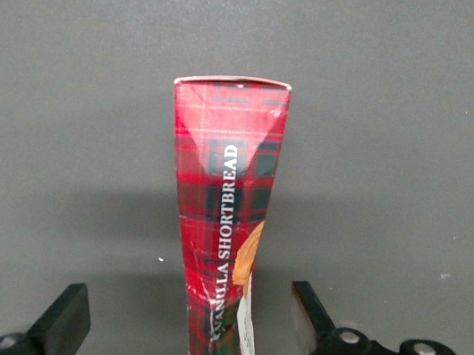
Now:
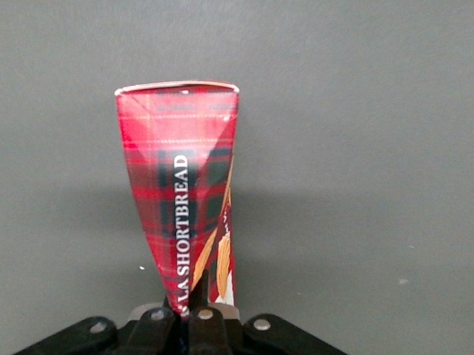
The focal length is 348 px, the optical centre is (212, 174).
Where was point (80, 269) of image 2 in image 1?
[87, 275]
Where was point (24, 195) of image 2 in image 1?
[28, 196]
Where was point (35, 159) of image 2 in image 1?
[40, 158]
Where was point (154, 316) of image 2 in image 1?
on the gripper
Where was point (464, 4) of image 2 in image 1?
out of view
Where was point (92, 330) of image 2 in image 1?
on the gripper
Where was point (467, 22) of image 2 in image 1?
out of view
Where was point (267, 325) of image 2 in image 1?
on the gripper
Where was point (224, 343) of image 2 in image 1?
on the gripper
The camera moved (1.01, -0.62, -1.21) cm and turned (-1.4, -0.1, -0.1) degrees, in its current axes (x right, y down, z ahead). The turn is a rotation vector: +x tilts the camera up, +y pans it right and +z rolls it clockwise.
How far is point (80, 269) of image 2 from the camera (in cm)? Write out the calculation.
Same point in image 1: (87, 275)
Lens distortion: small
Corrected for the turn = (87, 275) rotated by (1.4, 0.1, 0.1) degrees = (88, 266)
Disparity in x = 88 − 80 = 8 px, too small to triangulate
Estimated depth ≈ 26.7 cm
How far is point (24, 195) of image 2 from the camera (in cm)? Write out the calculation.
Same point in image 1: (28, 196)
Lens distortion: small
Corrected for the turn = (28, 196) rotated by (1.4, 0.1, 0.1) degrees = (29, 187)
Disparity in y = 187 − 195 = -8 px, too small to triangulate
Estimated depth ≈ 25.2 cm
